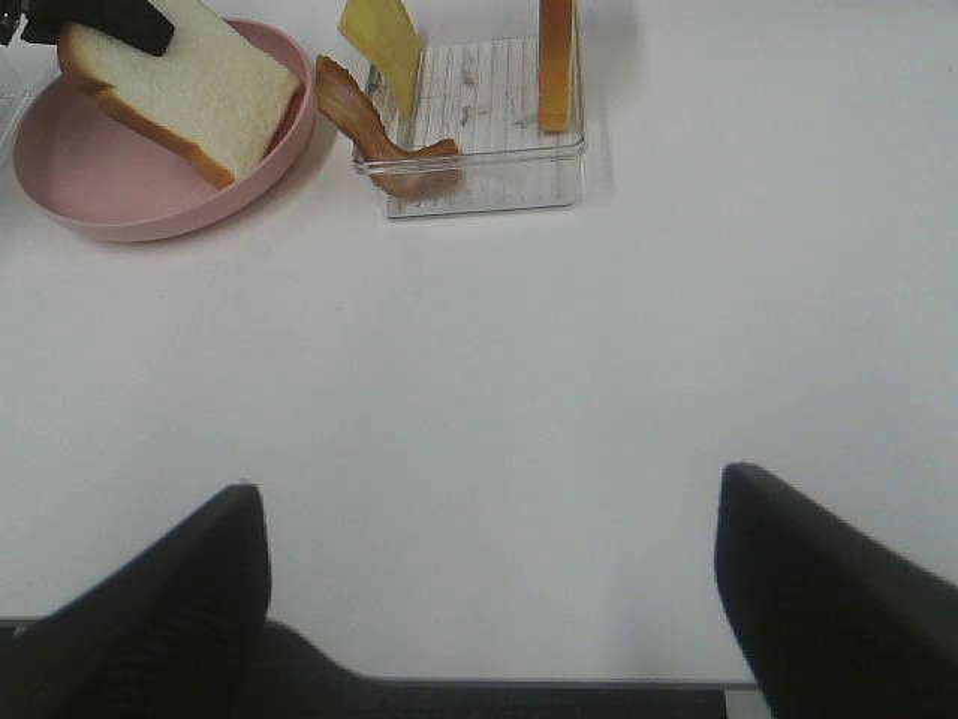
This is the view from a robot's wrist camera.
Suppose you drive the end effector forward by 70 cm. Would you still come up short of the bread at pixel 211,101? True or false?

False

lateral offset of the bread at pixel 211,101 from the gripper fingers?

16.0 cm to the left

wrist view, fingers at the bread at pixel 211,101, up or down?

Up

